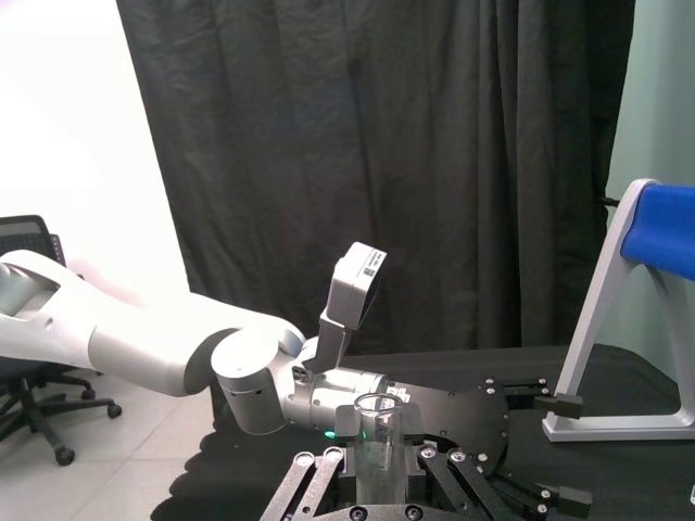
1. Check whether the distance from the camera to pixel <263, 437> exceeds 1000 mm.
No
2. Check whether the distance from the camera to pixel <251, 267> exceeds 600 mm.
Yes
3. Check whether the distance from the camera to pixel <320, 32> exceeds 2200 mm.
No
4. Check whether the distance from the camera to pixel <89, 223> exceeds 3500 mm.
No
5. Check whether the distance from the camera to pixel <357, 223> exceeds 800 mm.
Yes
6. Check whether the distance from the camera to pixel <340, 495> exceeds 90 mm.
Yes
